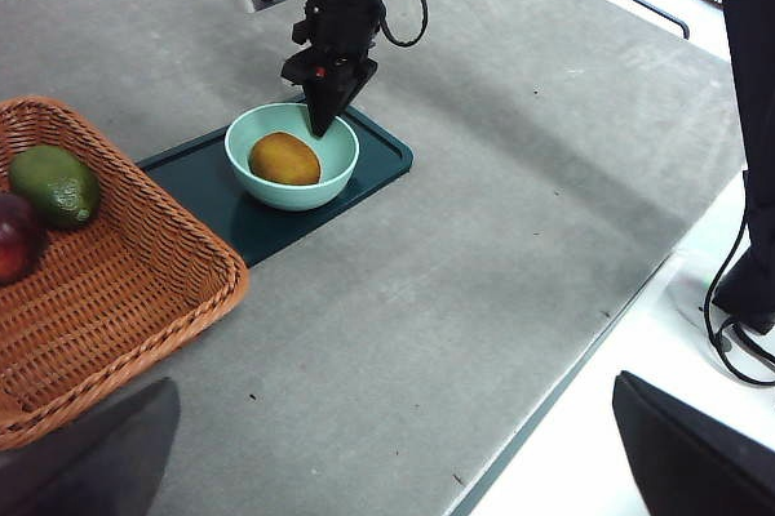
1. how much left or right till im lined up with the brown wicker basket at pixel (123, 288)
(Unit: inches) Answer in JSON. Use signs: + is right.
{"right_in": -8.6}
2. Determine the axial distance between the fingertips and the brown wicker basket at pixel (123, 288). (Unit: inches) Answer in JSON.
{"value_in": 12.5}
